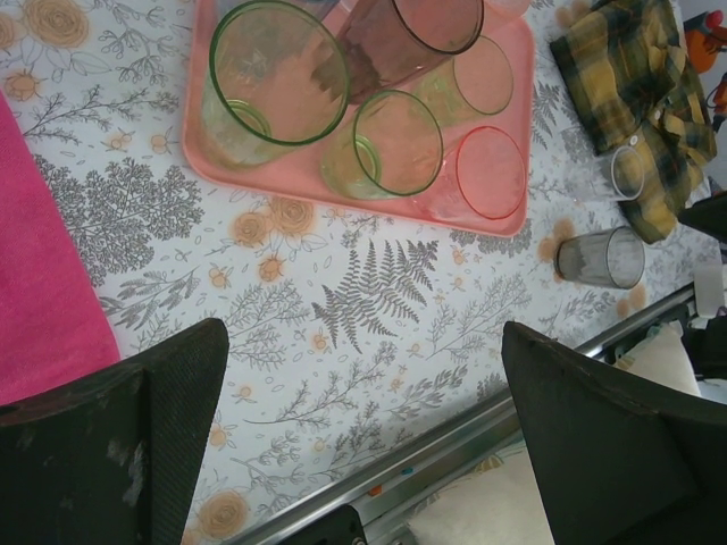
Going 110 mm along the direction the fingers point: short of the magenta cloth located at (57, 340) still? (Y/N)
N
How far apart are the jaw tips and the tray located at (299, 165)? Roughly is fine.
284 mm
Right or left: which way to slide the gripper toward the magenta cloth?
left
